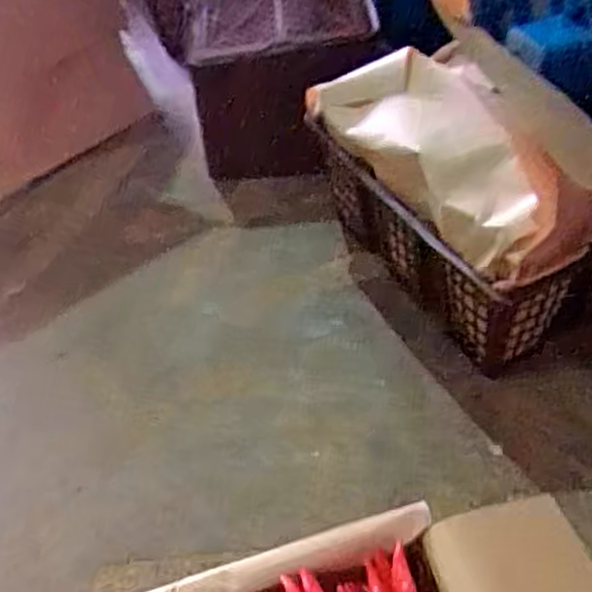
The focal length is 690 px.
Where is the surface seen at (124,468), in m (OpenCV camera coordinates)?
(-0.230, 0.232, 0.932)

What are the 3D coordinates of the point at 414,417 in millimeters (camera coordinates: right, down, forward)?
(157, 162, 902)

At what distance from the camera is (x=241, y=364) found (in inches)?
39.49

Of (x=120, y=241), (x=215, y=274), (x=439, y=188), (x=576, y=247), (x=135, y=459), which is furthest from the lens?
(x=120, y=241)

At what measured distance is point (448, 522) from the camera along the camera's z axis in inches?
19.75

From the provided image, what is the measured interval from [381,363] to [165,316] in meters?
0.356

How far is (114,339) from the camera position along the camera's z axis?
3.593 feet

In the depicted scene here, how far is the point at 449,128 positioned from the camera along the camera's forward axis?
0.856 metres

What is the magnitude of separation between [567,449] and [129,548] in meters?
0.557

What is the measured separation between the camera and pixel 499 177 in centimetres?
79.4

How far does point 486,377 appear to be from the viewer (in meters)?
0.926

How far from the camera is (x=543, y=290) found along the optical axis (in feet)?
2.538

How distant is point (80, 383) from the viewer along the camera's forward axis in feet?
3.429

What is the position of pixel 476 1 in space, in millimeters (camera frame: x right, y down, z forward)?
(324, -526, 1255)

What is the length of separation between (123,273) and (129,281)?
42 mm

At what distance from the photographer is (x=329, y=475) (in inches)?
34.44

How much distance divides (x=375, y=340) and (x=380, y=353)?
0.026 meters

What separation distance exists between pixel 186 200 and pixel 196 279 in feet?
0.639

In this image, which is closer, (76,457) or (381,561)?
(381,561)

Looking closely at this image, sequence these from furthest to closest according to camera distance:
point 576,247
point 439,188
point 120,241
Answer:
point 120,241 → point 439,188 → point 576,247

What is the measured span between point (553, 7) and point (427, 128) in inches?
17.79

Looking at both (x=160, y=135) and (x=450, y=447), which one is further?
(x=160, y=135)

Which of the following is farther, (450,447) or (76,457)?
(76,457)
